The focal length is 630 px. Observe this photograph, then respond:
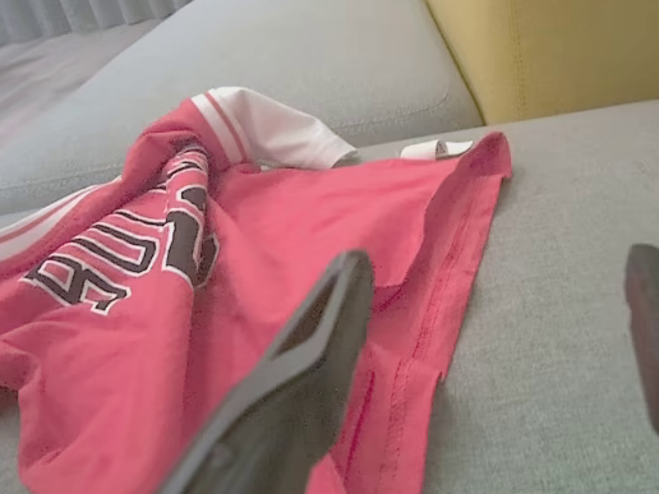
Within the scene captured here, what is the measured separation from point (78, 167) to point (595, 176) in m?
0.544

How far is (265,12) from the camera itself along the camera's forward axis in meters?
1.157

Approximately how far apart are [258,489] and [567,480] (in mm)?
162

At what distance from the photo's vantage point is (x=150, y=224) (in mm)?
395

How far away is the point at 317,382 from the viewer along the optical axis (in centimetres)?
8.7

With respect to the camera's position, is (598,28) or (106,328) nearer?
(106,328)

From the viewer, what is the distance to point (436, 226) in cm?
32.8

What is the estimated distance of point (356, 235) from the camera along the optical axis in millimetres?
340

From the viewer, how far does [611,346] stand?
0.782 feet

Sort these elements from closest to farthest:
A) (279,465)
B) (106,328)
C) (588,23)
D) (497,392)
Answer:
1. (279,465)
2. (497,392)
3. (106,328)
4. (588,23)

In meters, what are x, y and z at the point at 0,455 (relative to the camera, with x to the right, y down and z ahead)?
(-0.125, 0.081, 0.284)

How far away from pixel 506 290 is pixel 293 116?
0.763 feet

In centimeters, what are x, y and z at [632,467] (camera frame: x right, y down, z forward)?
(10.0, 7.5, 19.7)

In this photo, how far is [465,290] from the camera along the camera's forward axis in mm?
283

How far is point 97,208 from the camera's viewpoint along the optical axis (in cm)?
42.0

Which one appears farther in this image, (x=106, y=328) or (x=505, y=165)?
(x=505, y=165)

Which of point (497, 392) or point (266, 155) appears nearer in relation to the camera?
point (497, 392)

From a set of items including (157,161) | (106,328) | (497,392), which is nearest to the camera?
(497,392)

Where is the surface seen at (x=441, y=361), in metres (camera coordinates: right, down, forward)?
(0.045, 0.047, 0.254)

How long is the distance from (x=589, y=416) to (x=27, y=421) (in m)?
0.209

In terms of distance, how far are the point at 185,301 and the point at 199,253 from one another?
4.9 cm

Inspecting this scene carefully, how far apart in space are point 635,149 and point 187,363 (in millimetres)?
293

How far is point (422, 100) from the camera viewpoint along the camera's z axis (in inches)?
26.94
